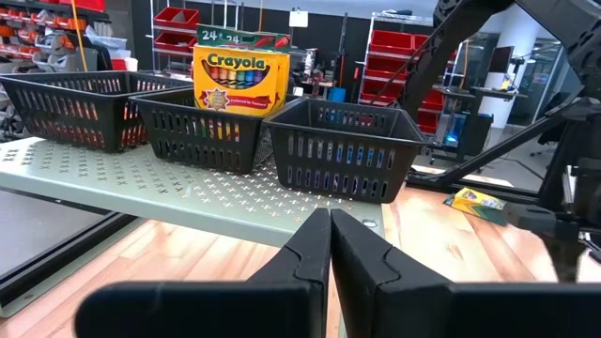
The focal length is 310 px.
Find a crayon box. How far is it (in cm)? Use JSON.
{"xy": [240, 75], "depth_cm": 26.7}
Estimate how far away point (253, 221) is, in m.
0.187
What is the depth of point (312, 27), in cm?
445.6
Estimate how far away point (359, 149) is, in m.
0.203
